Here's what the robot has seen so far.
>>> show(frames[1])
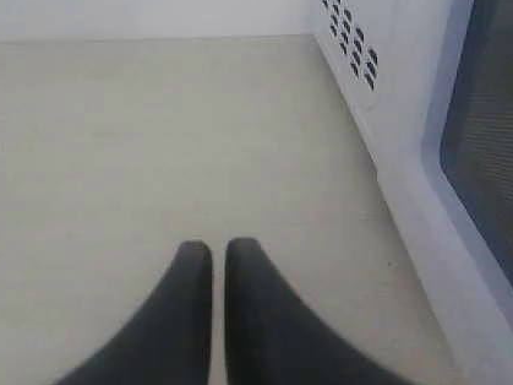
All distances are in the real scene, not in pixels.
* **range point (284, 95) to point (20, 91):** 24 centimetres
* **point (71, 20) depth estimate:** 60 centimetres
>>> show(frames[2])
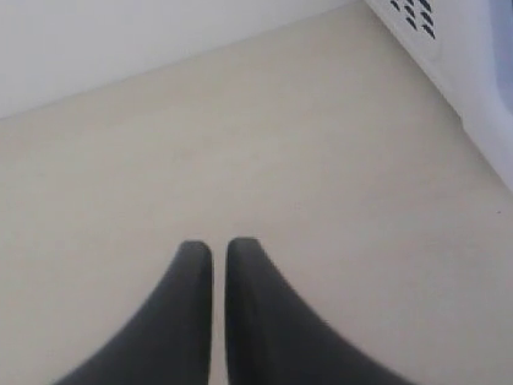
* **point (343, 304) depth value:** 34 centimetres
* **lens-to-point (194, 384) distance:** 7 centimetres
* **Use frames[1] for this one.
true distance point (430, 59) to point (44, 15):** 43 centimetres
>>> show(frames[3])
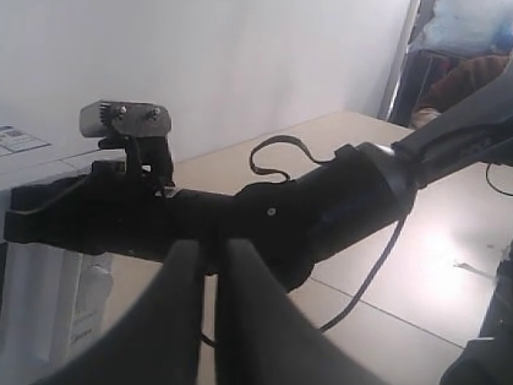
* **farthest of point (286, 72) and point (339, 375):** point (286, 72)
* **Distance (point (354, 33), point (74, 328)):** 159 centimetres
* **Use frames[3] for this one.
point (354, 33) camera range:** 200 centimetres
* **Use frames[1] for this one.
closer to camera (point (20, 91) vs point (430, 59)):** point (430, 59)
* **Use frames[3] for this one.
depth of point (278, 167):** 149 centimetres
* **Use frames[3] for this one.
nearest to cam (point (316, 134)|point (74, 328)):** point (74, 328)
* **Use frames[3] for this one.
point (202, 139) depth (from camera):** 140 centimetres
